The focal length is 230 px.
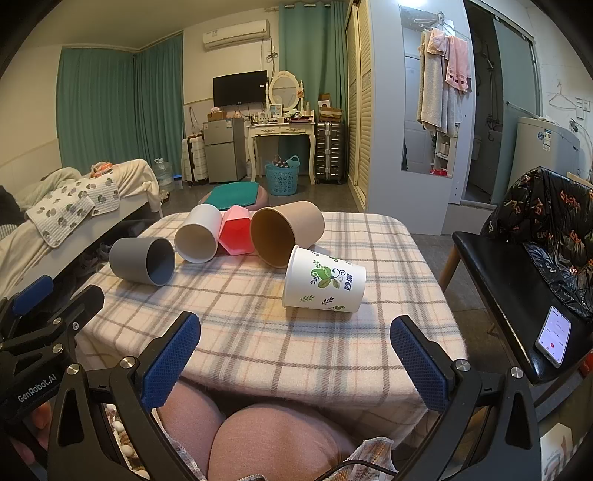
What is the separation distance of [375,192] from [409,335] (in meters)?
1.44

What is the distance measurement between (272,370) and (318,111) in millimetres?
2774

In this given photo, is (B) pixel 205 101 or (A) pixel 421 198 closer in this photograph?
(A) pixel 421 198

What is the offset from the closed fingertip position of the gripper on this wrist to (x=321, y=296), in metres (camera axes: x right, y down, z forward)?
(0.025, 0.012, 0.098)

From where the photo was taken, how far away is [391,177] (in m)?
1.31

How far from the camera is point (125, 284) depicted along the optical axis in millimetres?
298

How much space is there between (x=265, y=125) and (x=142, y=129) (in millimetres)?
2284

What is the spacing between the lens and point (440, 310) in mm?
240

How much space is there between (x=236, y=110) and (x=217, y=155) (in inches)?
27.30

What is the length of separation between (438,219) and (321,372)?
1.61m

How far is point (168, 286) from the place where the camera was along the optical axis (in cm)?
30.0

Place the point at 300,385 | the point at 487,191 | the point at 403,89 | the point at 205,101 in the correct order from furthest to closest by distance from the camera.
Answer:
the point at 205,101, the point at 487,191, the point at 403,89, the point at 300,385

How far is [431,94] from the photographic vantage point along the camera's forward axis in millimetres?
929

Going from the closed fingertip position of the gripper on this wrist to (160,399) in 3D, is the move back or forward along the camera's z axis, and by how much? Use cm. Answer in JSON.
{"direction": "back", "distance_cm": 6.9}

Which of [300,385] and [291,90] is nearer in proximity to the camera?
[300,385]

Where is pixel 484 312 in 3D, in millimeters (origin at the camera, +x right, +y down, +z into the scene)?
(957, 322, 833)

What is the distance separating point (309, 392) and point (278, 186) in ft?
6.88

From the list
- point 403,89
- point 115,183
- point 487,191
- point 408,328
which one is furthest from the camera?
point 487,191

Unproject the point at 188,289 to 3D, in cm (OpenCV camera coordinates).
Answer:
(-15.3, 5.8, 29.5)

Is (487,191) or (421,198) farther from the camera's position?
(487,191)

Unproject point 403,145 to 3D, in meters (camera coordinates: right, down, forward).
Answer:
(0.657, -0.635, 1.191)

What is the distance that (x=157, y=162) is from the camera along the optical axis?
7.875 ft

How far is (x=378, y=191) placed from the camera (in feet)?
4.53

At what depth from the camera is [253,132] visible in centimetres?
230.5

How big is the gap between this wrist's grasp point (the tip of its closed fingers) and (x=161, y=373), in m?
0.08

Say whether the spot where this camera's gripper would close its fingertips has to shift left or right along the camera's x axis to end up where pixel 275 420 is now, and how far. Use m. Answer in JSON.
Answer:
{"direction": "left", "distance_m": 0.020}

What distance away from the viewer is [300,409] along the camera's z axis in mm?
180
